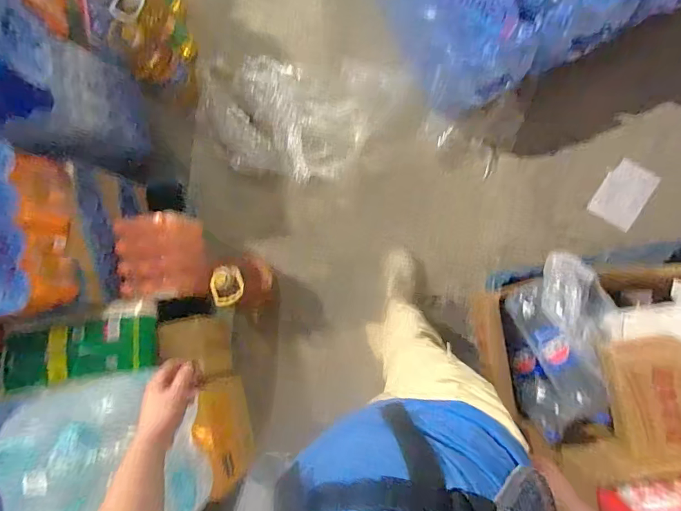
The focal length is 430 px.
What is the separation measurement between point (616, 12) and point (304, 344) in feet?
4.311

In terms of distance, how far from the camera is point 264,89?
150.8 centimetres

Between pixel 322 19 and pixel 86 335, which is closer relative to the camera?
pixel 86 335

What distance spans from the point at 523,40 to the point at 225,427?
1302 millimetres

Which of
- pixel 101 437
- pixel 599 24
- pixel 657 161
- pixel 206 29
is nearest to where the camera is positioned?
pixel 101 437

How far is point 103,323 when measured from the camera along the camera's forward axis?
3.777 ft

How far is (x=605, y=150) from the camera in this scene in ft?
4.606

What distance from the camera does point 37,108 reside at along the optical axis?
3.380 feet

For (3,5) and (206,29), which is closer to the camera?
(3,5)

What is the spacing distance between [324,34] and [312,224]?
714 mm

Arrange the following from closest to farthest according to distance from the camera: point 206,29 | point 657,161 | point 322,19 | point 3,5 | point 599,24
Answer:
point 3,5 → point 599,24 → point 657,161 → point 322,19 → point 206,29

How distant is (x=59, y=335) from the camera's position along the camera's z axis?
109.0cm

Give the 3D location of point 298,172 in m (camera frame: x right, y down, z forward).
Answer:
(-0.140, -0.279, 1.449)

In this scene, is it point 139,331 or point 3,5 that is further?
point 139,331

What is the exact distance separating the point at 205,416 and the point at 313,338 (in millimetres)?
484

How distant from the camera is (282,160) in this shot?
4.850ft

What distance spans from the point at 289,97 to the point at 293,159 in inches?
9.15

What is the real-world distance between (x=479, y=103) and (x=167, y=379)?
1074 mm

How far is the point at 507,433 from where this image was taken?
0.593 m

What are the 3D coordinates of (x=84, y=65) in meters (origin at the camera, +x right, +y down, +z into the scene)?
(-0.715, -0.532, 1.207)

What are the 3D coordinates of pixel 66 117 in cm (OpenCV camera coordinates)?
(-72.0, -36.2, 113.5)

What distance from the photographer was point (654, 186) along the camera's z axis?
137.9 centimetres

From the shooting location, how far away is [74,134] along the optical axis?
1.166 metres
